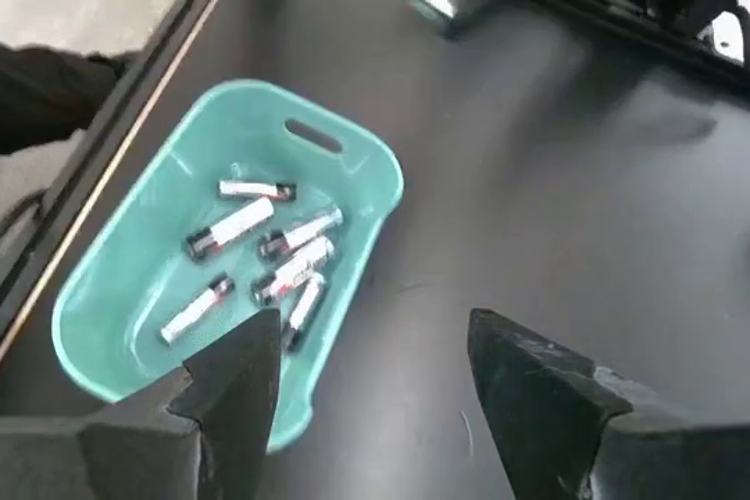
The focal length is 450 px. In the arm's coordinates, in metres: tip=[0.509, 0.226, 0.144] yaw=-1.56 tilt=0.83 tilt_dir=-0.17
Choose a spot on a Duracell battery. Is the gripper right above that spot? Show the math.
Duracell battery: at (224, 231)
Spot straight below the gripper: (301, 403)
Gap right in the picture ≈ -0.047 m
Gap up in the picture ≈ 0.087 m
Picture right, in the arm's axes = (cos(yaw), sin(yaw)) = (cos(-1.56), sin(-1.56)) = (0.011, -1.000)
Picture up, in the arm's axes = (-sin(yaw), cos(yaw)) = (1.000, 0.011)
Move = gap right · picture right + gap up · picture up = -0.047 · (0.011, -1.000) + 0.087 · (1.000, 0.011) = (0.086, 0.048) m
Target = tip + move = (0.509, 0.226) + (0.086, 0.048) = (0.595, 0.274) m
Distance to move = √(0.086² + 0.048²) = 0.098 m
Lined up (within 0.02 m)? 0.098 ≥ 0.02, so no
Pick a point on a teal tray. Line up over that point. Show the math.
Teal tray: at (256, 134)
Spot straight below the gripper: (301, 403)
Gap right in the picture ≈ -0.034 m
Gap up in the picture ≈ 0.146 m
Picture right, in the arm's axes = (cos(yaw), sin(yaw)) = (cos(-1.56), sin(-1.56)) = (0.011, -1.000)
Picture up, in the arm's axes = (-sin(yaw), cos(yaw)) = (1.000, 0.011)
Move = gap right · picture right + gap up · picture up = -0.034 · (0.011, -1.000) + 0.146 · (1.000, 0.011) = (0.146, 0.036) m
Target = tip + move = (0.509, 0.226) + (0.146, 0.036) = (0.655, 0.262) m
Distance to move = √(0.146² + 0.036²) = 0.150 m
Lined up before the move (within 0.02 m)? 0.150 ≥ 0.02, so no
